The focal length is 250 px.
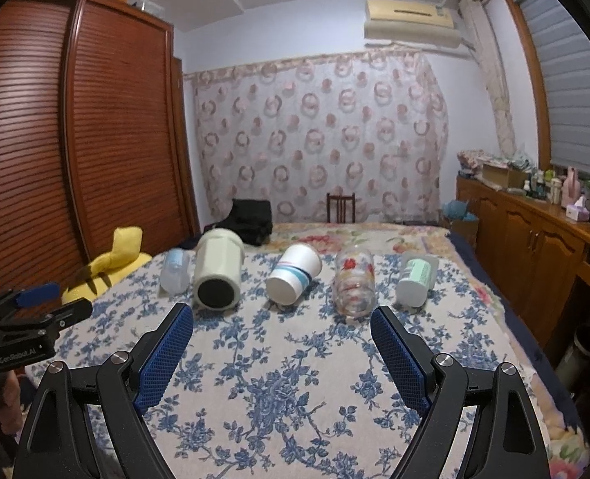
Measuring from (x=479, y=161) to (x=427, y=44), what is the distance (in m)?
1.132

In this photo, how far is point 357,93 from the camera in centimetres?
179.9

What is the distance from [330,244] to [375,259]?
78.8 cm

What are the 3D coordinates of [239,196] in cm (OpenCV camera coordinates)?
(-51.9, -40.7, 229.9)

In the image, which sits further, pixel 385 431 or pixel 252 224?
pixel 252 224

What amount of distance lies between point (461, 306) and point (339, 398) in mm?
235

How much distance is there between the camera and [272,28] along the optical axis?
1700mm

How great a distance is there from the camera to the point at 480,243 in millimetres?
1485

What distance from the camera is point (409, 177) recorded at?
194.4 cm

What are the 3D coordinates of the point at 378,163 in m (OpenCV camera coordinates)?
(0.704, -0.636, 1.977)

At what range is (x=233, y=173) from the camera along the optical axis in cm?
223.0

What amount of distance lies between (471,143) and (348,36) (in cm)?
143.1

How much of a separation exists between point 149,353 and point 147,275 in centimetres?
47.5

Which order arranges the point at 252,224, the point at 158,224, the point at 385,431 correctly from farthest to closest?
the point at 252,224
the point at 158,224
the point at 385,431

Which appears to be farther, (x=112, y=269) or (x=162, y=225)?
(x=162, y=225)

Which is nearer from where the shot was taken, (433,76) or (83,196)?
(83,196)

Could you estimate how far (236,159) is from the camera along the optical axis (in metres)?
2.180

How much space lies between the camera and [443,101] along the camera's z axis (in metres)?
1.647

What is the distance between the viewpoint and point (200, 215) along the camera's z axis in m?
2.420

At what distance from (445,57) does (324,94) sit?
123.6cm

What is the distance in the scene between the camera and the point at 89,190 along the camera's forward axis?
2.360 feet

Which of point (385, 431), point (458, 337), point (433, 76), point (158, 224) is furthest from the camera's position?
point (433, 76)

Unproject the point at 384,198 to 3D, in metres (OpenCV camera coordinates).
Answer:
(0.775, -0.350, 2.062)
